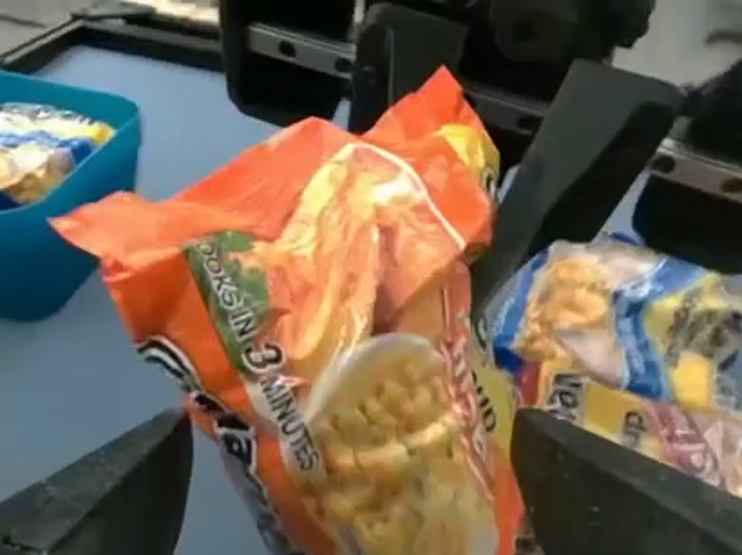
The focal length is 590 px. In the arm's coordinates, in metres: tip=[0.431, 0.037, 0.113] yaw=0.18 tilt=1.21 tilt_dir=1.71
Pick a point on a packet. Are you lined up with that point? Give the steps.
Packet: at (350, 362)
Going straight down, the gripper lands at: (356, 433)
Gap right in the picture ~ -0.007 m
Gap up in the picture ~ -0.008 m (as if seen from straight overhead; perspective puts the point's pixel above the landing spot)
Picture right, in the arm's axes = (cos(yaw), sin(yaw)) = (cos(0.18), sin(0.18)) = (0.984, 0.179)
Picture up, in the arm's axes = (-sin(yaw), cos(yaw)) = (-0.179, 0.984)
Move = gap right * picture right + gap up * picture up = -0.007 * (0.984, 0.179) + (-0.008) * (-0.179, 0.984) = (-0.005, -0.009) m
New position = tip + move = (0.431, 0.037) + (-0.005, -0.009) = (0.426, 0.028) m
Length of the move = sqrt((-0.005)**2 + (-0.009)**2) = 0.010 m
Lined up (within 0.02 m)? 0.010 < 0.02, so yes
